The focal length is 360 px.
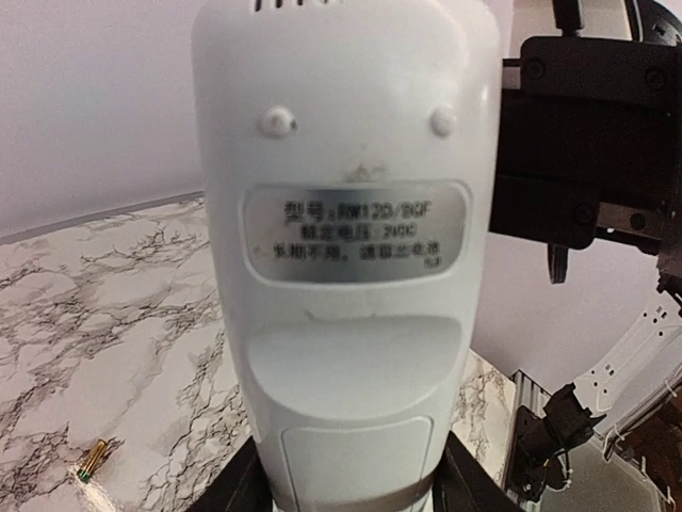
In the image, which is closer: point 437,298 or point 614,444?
point 437,298

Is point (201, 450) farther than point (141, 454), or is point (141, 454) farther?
point (201, 450)

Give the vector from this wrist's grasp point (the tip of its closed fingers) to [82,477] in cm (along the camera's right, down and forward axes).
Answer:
(-22.8, 13.0, 11.9)

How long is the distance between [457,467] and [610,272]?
0.669 m

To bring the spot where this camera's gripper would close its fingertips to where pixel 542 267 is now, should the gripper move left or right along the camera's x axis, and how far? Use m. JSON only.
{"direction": "right", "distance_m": 0.369}

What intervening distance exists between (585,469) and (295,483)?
2.395 feet

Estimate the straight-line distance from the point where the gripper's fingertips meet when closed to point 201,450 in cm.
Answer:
28.2

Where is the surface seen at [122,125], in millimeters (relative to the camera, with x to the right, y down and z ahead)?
(-340, -208, 443)

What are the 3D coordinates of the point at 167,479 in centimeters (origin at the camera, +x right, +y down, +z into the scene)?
(-16.3, 19.5, 25.8)

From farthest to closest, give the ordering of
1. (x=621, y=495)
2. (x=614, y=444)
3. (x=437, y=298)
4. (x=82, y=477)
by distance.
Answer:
(x=614, y=444), (x=621, y=495), (x=82, y=477), (x=437, y=298)

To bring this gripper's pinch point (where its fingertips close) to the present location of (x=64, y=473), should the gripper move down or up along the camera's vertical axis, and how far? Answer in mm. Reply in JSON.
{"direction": "down", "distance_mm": 128}

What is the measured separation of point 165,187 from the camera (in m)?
0.605

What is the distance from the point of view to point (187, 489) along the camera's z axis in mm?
260

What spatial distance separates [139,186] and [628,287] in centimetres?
91.3

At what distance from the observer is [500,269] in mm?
656

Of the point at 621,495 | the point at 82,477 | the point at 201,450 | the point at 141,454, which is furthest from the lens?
the point at 621,495

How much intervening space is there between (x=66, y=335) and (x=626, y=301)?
2.876 feet

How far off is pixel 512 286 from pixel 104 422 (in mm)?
683

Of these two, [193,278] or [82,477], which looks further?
[193,278]

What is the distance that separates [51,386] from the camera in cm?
25.7

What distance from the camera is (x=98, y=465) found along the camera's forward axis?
9.11 inches

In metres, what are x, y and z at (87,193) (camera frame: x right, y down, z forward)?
(-0.409, -0.110, 0.459)

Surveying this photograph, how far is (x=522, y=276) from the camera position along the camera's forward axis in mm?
638

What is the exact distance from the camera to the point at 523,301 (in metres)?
0.648

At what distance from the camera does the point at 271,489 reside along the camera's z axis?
79 millimetres

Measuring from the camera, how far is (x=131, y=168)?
0.511m

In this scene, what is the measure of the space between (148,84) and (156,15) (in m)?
0.108
